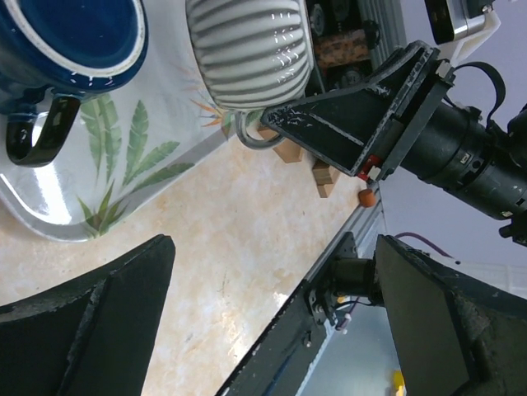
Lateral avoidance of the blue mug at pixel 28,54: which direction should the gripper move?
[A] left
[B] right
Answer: B
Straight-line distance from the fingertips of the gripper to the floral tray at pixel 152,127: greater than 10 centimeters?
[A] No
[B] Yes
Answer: B
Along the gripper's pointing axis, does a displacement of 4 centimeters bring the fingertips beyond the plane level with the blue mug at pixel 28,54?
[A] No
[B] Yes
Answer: A
